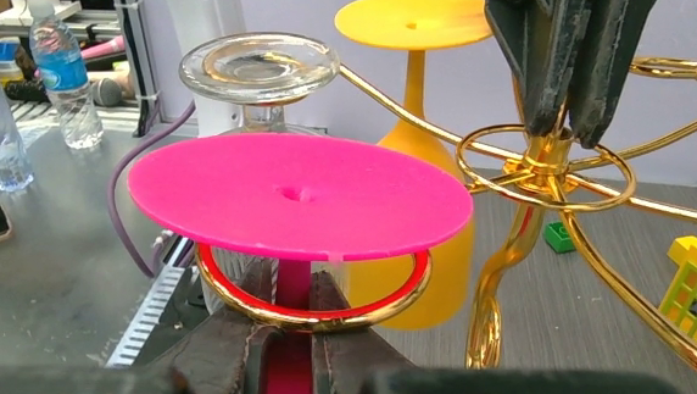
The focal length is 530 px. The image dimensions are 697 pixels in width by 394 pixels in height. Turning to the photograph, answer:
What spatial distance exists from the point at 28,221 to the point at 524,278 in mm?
620

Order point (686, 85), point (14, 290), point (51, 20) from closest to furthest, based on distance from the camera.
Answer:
point (14, 290) → point (51, 20) → point (686, 85)

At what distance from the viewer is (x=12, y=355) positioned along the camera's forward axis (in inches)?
19.07

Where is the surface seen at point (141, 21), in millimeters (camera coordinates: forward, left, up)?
(791, 318, 270)

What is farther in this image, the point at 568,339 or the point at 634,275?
the point at 634,275

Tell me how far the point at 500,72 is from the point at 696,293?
1.312ft

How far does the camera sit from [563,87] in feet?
0.530

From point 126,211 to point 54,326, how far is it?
19.8 cm

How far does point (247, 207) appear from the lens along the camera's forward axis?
0.096m

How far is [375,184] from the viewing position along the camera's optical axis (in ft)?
0.365

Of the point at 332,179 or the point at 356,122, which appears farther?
the point at 356,122

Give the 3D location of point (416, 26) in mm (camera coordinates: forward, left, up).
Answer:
(243, -30, 76)

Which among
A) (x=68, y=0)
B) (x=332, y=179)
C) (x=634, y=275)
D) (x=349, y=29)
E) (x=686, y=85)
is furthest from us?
(x=68, y=0)

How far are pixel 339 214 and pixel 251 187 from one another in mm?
20

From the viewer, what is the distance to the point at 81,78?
75.9cm

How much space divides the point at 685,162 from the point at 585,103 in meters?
0.782

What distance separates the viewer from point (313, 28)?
781 millimetres

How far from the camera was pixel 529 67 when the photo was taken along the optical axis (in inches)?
7.35

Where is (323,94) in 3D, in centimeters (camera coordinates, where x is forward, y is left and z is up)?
(84.8, 4.2, 16.3)

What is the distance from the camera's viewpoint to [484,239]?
65.1 cm

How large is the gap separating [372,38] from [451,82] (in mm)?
593

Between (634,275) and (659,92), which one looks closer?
(634,275)

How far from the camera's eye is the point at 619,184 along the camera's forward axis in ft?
2.470
